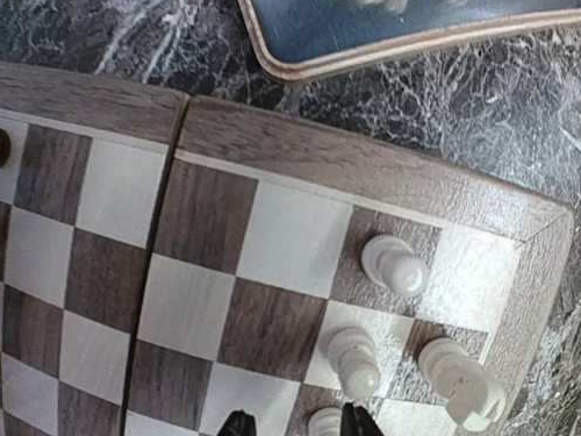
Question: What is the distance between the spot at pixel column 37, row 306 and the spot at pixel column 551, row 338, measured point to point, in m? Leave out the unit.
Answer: 0.215

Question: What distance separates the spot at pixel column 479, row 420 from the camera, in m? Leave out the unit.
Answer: 0.090

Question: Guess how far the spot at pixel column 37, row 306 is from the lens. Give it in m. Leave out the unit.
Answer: 0.125

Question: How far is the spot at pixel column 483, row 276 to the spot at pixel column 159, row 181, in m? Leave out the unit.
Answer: 0.111

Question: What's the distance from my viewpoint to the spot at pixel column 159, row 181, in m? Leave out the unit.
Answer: 0.121

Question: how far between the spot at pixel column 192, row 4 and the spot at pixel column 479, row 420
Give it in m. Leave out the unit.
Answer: 0.174

